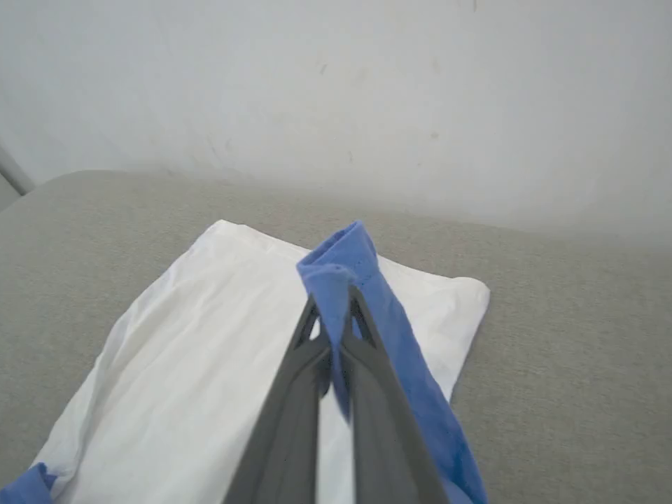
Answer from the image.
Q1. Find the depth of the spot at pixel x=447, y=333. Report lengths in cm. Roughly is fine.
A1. 28 cm

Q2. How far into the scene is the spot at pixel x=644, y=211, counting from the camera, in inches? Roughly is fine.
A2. 17 in

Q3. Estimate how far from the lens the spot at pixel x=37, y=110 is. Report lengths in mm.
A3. 704 mm

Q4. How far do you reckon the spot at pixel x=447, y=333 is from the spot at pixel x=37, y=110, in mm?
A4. 910 mm

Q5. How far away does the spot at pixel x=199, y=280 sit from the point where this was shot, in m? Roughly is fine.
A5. 0.35 m

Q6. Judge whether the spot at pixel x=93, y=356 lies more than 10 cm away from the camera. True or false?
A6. true

